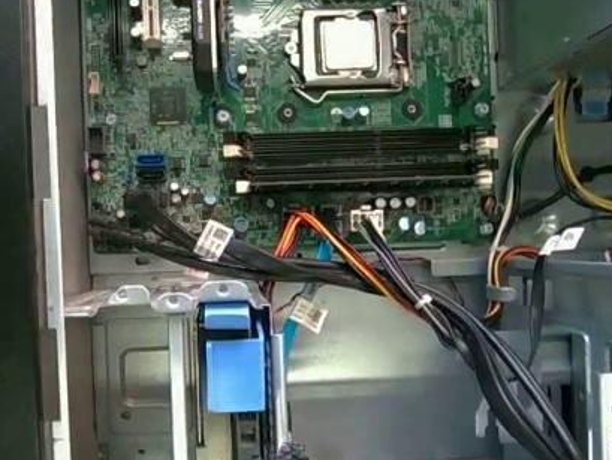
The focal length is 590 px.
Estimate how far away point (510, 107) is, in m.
0.368
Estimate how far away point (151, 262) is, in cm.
36.3
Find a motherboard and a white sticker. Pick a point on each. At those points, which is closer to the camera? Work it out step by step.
Motherboard: at (289, 54), depth ≈ 35.3 cm
White sticker: at (216, 234), depth ≈ 28.1 cm
Compare the depths: 28.1 < 35.3
Answer: white sticker
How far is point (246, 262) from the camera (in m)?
0.288
